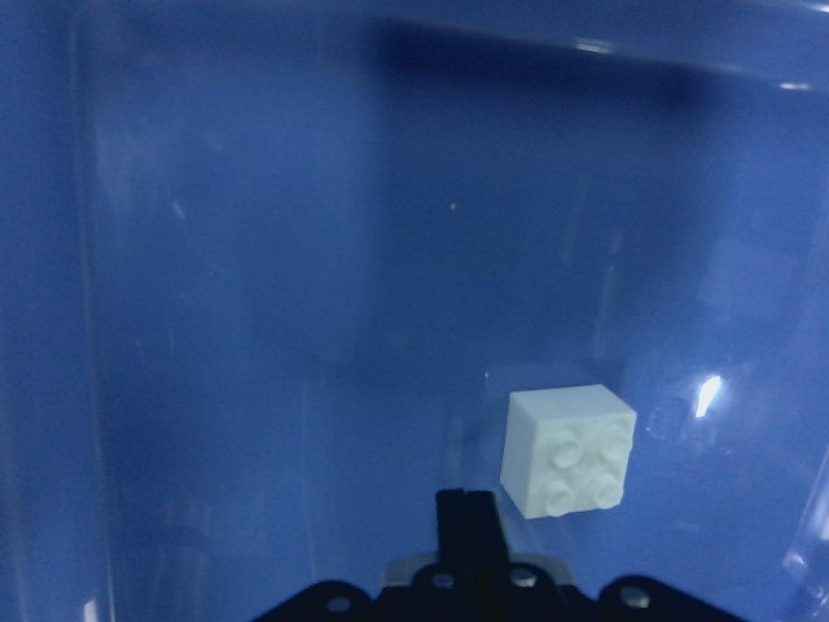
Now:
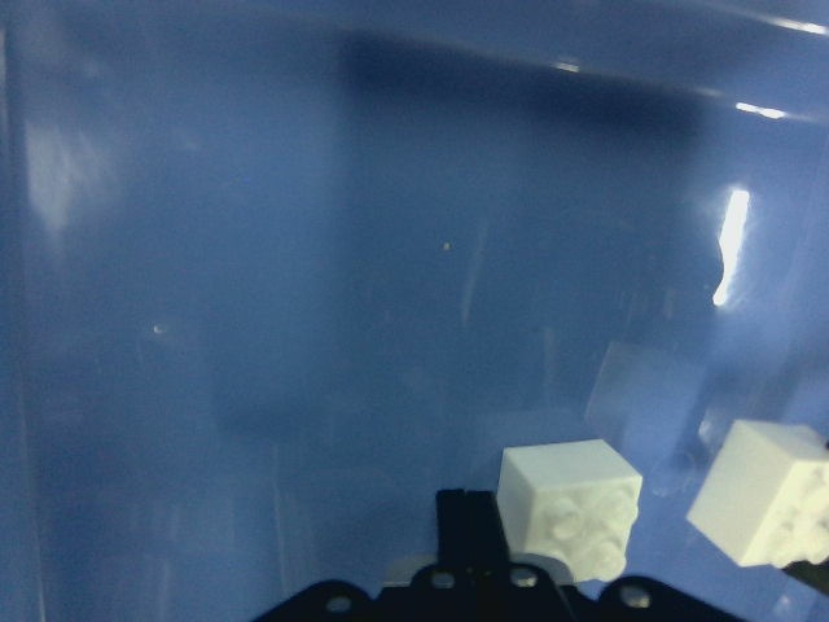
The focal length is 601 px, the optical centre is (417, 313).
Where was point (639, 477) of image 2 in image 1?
[634, 414]
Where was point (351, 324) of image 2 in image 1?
[367, 278]
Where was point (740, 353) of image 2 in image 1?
[728, 303]
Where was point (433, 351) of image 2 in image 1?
[441, 303]
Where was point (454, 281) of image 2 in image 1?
[458, 238]
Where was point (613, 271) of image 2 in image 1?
[604, 227]
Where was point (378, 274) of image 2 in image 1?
[390, 232]
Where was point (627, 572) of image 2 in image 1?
[631, 514]
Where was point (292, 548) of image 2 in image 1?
[319, 487]
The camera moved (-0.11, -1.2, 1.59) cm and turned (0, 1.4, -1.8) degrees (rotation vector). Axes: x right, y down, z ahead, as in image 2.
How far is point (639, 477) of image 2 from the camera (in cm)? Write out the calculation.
Same point in image 1: (634, 414)
Lens distortion: small
With the camera's turn undone = (634, 414) rotated by (0, -1.4, 1.8) degrees = (614, 420)
Parallax in y = 420 - 477 = -57 px
Pixels from centre = 420 - 313 = 107 px
Depth = (focal length * move down - pixels from centre * move ahead) / parallax = (601 * (-1.2) - 107 * 1.59) / (-57) = (-721.2 - 170.13) / (-57) = -891.33 / (-57) = 15.6 cm
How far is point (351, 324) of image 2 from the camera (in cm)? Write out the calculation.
Same point in image 1: (367, 278)
Lens distortion: small
With the camera's turn undone = (367, 278) rotated by (0, -1.4, 1.8) degrees = (353, 276)
Parallax in y = 276 - 324 = -48 px
Pixels from centre = 276 - 313 = -37 px
Depth = (focal length * move down - pixels from centre * move ahead) / parallax = (601 * (-1.2) - (-37) * 1.59) / (-48) = (-721.2 - (-58.83)) / (-48) = -662.37 / (-48) = 13.8 cm
